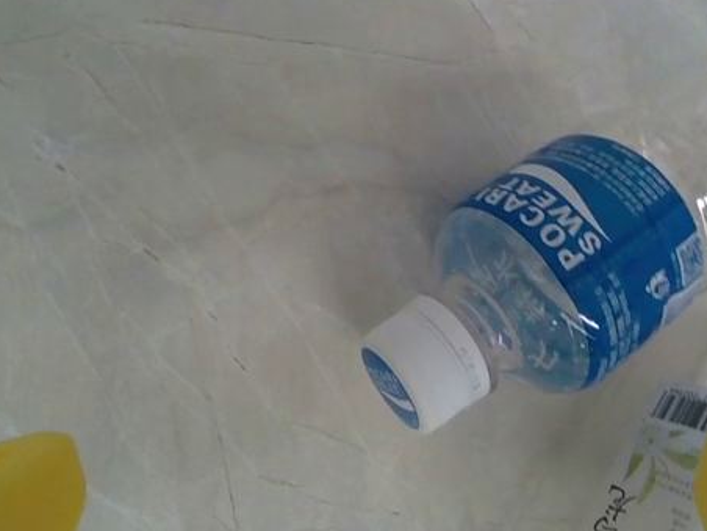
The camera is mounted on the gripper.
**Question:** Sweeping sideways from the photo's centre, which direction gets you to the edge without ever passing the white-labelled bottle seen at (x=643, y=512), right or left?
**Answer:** Left

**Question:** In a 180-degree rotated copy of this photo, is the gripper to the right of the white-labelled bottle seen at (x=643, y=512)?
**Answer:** Yes

